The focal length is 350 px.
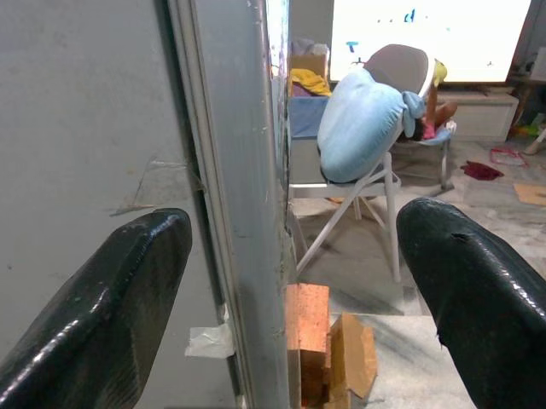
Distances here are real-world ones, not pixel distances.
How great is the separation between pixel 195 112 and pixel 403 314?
105.4 centimetres

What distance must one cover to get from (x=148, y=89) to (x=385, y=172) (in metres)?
0.866

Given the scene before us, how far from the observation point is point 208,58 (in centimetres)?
14.2

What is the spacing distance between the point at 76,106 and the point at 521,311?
0.578 feet

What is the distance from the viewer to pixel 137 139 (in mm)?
163

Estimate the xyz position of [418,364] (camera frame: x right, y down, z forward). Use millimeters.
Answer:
(378, 427, 918)

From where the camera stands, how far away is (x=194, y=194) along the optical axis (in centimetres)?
17.8

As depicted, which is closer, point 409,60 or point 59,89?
point 59,89

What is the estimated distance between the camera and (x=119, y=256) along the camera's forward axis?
0.068 m

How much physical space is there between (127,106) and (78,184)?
0.052m

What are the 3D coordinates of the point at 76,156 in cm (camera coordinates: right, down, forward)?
(-9.8, -2.3, 16.9)

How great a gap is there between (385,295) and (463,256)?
112.7cm

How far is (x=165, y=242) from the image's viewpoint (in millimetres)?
80

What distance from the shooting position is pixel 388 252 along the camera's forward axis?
1293 mm

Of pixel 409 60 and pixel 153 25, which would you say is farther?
pixel 409 60

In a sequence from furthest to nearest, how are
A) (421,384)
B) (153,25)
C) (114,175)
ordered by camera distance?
(421,384), (114,175), (153,25)

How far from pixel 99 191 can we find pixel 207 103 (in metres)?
0.076

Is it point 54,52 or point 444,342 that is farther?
point 54,52

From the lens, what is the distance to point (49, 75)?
0.493 ft

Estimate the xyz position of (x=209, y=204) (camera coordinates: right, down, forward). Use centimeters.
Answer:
(-3.4, 0.1, 18.0)

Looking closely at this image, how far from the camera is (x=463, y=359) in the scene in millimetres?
71

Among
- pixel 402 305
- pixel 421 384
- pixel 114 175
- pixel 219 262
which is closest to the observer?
pixel 114 175

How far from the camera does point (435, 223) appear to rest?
8.2 cm
